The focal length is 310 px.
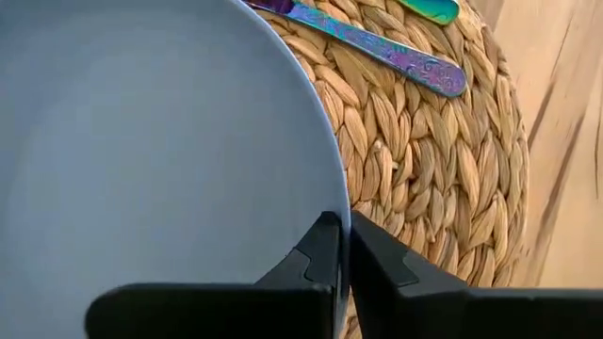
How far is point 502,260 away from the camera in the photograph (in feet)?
0.606

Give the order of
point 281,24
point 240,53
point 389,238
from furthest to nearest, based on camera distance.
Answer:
point 281,24, point 240,53, point 389,238

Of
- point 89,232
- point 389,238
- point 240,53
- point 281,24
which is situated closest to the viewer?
point 389,238

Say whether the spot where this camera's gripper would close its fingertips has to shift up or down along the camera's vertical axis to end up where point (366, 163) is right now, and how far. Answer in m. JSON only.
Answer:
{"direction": "up", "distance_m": 0.024}

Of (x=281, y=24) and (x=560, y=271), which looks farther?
(x=560, y=271)

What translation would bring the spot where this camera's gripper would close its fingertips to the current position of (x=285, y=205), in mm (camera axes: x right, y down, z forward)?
(-17, -7, 6)

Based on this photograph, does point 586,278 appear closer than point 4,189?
No

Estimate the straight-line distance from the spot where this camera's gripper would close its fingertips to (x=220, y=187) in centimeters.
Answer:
4.9

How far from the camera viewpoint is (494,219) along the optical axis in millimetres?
185

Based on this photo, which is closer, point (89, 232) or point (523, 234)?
point (89, 232)

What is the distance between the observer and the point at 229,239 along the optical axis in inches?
4.93

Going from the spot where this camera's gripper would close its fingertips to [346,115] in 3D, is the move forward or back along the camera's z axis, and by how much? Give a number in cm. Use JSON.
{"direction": "forward", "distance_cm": 6.4}

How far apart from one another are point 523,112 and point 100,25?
0.825 feet

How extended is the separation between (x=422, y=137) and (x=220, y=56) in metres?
0.126

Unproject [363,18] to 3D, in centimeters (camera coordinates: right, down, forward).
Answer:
(3.6, -9.4, 18.6)

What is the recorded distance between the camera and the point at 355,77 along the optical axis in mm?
177

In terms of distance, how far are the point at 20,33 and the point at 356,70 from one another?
0.154 m

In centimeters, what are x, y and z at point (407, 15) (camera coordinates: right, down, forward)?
(6.4, -9.8, 18.9)

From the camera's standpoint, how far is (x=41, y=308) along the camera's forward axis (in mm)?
128

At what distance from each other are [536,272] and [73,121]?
0.913 feet

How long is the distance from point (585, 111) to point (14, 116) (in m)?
0.344

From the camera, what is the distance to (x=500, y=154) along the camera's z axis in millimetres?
191

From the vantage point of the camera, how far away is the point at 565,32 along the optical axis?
225mm

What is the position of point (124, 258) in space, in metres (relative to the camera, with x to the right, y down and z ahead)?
(-0.079, 0.038, 0.133)

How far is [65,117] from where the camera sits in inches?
5.07

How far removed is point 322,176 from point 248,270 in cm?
5.1

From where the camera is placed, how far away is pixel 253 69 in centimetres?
11.0
